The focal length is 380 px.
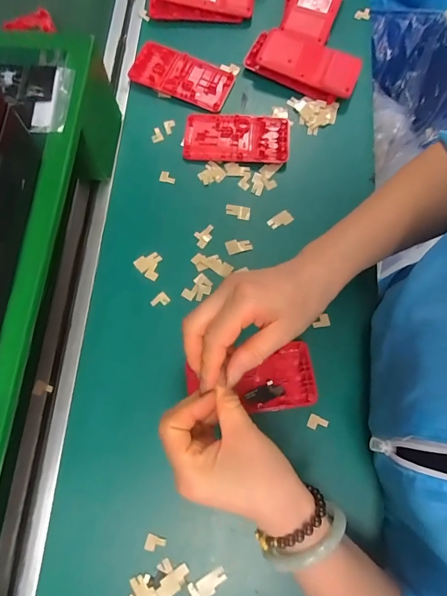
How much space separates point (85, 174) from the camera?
423 millimetres

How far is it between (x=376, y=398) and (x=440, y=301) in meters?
0.11

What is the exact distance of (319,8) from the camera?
49.3 centimetres

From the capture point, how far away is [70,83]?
33.9 cm

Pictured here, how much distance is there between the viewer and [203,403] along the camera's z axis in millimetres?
265

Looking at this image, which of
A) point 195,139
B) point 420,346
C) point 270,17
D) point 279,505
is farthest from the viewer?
point 270,17

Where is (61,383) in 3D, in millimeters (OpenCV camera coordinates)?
(-160, 85, 376)

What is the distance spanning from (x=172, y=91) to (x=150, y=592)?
523mm

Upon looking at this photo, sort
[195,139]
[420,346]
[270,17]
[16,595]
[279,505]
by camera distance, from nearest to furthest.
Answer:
[279,505], [420,346], [16,595], [195,139], [270,17]

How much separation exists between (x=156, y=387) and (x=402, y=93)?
0.77 meters

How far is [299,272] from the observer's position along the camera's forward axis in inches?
11.12

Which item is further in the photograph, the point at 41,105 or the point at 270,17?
the point at 270,17

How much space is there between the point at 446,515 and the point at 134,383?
0.60 m

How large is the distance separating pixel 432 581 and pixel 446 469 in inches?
4.11

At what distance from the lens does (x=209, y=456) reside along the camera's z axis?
24.6 cm

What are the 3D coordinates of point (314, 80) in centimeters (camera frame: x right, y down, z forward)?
(10.9, -26.0, 45.6)

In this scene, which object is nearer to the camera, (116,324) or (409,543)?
(409,543)

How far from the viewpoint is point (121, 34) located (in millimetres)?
495

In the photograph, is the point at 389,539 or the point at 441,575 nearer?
the point at 441,575

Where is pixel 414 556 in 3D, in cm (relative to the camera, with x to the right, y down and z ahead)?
(14.5, 19.6, 28.9)

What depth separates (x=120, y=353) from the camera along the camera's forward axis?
0.73 meters

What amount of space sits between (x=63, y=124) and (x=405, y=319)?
0.33m

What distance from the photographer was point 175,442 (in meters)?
0.24
